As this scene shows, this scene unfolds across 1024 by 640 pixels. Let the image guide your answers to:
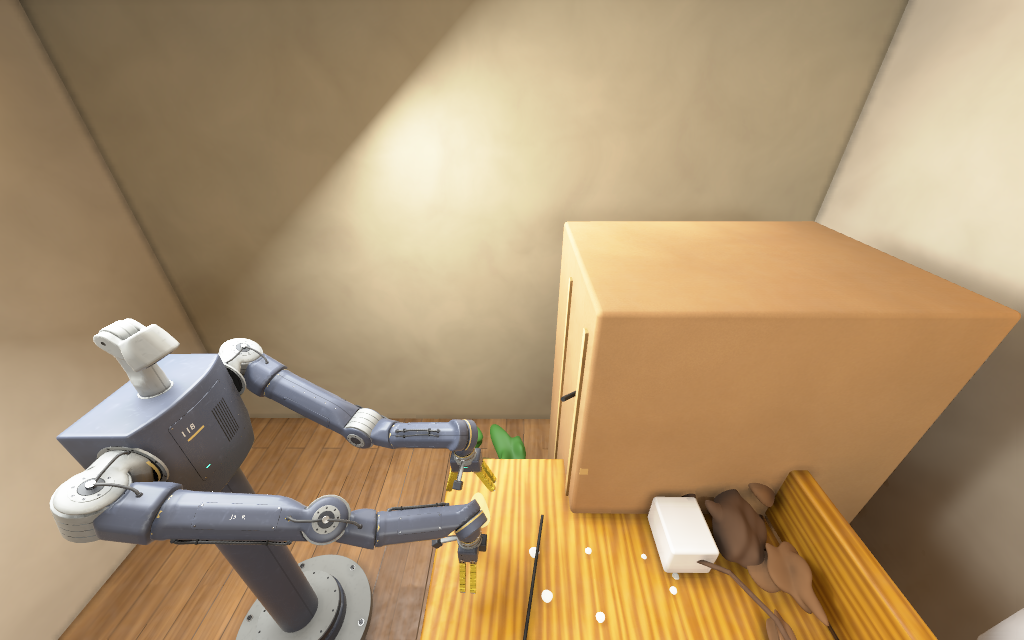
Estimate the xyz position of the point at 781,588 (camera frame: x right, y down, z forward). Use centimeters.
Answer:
(73.2, 73.0, 101.6)

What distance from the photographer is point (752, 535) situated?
1.109m

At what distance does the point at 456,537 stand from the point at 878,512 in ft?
5.846

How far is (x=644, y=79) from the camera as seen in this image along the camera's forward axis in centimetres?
159.2

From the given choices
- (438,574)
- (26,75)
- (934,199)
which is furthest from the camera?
(26,75)

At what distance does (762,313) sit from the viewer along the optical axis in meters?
0.881

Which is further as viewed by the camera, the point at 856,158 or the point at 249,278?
the point at 249,278

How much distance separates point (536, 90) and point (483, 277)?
927 mm

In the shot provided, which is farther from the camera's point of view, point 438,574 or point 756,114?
point 756,114

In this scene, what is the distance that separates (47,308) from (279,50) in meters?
1.449

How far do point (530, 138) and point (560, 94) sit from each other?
0.214 m

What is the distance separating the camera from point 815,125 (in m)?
1.678

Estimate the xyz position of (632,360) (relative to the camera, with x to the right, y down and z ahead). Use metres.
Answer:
(0.306, 0.103, 0.950)

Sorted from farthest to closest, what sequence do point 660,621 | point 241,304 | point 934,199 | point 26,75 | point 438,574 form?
point 241,304
point 26,75
point 934,199
point 438,574
point 660,621

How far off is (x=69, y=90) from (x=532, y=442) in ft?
9.447

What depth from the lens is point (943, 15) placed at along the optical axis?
133.2cm

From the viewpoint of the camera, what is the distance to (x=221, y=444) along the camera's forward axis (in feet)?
3.333

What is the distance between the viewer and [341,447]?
2455 mm

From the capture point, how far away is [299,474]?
2284 millimetres

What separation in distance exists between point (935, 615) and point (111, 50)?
3.882 meters

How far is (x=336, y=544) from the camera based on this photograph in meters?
1.931

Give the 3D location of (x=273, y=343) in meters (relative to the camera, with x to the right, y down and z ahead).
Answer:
(-1.489, 0.147, 2.334)
